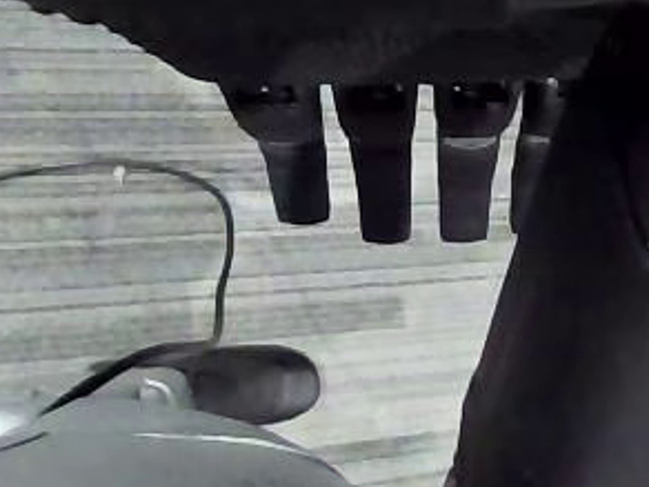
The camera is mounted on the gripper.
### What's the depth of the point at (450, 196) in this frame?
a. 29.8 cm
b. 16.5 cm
b

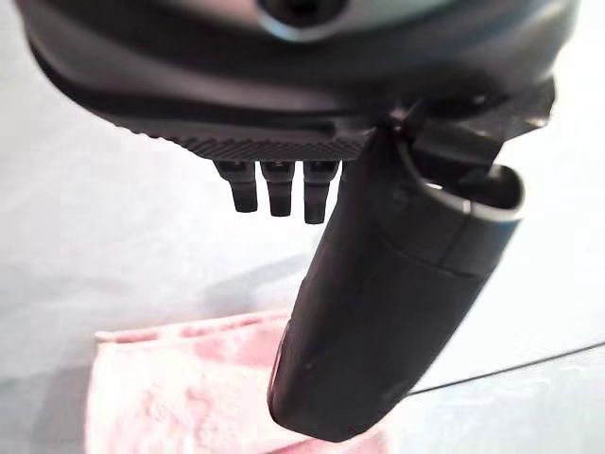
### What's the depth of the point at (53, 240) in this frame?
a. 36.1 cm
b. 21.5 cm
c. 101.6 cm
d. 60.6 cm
a

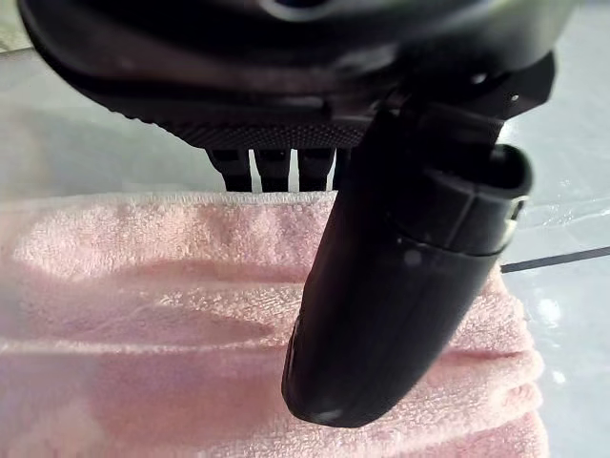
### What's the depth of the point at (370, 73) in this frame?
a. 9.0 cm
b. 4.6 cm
b

